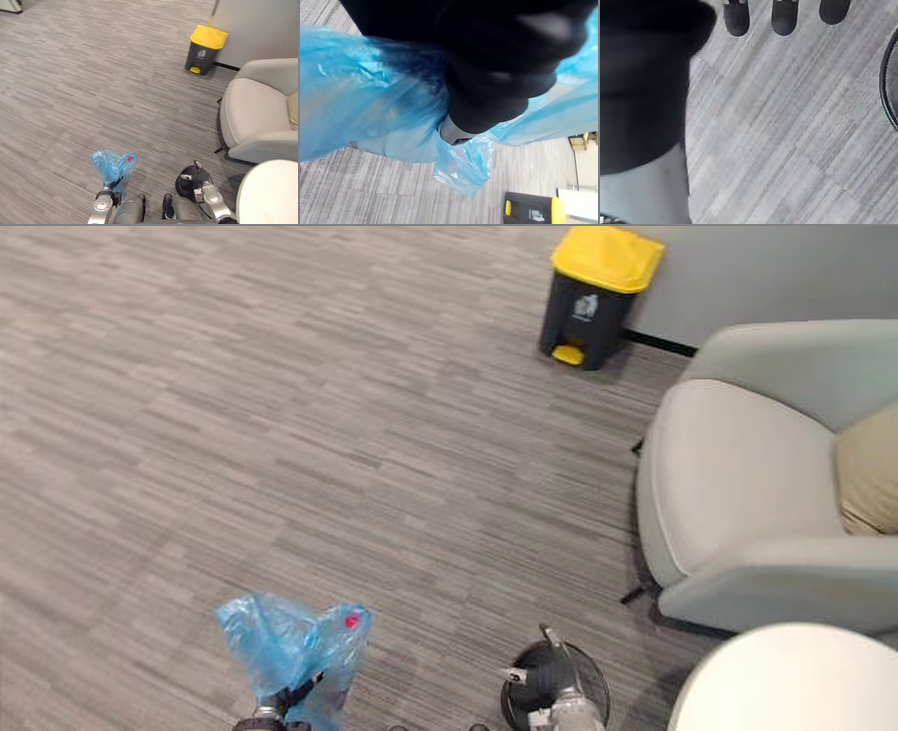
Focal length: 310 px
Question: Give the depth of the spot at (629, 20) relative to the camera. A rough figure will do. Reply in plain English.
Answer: The spot at (629, 20) sits 5 cm from the camera.

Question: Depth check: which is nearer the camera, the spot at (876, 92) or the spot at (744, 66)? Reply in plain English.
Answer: Between the spot at (876, 92) and the spot at (744, 66), the one closer to the camera is the spot at (876, 92).

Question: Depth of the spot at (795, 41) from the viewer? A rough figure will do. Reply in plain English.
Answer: From the viewpoint of this photo, the spot at (795, 41) is 80 cm away.

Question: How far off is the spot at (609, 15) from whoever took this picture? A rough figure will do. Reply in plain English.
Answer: The estimated depth of the spot at (609, 15) from the camera is 5 cm.

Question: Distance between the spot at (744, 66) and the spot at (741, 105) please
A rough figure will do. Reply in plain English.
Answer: The distance from the spot at (744, 66) to the spot at (741, 105) is 12 cm.

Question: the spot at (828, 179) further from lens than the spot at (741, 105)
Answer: No.

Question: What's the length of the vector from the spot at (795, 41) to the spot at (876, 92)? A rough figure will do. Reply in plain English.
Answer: The 3D distance between the spot at (795, 41) and the spot at (876, 92) comes to 25 cm.

